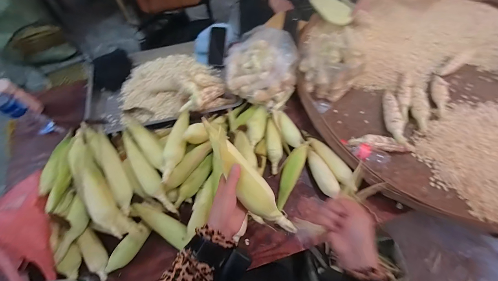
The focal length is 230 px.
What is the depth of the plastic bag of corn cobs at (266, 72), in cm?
85.0
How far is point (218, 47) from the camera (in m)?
1.00
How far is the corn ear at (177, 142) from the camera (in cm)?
71.6
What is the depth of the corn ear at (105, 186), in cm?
67.6
